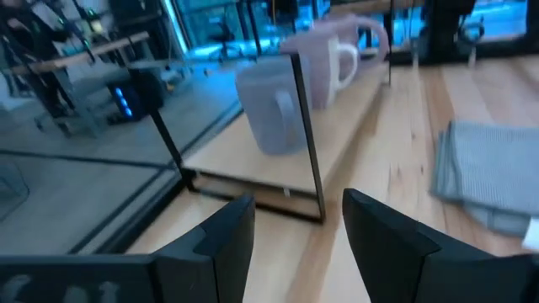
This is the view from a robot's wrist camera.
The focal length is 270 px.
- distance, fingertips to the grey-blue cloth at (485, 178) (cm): 27.1
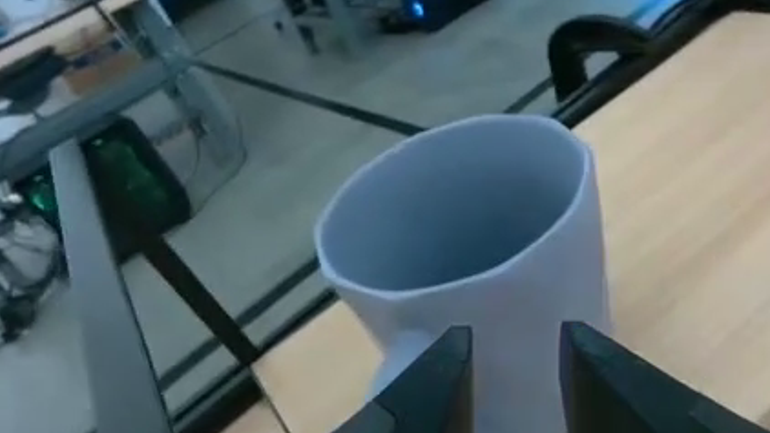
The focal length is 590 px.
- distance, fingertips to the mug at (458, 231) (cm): 11.8
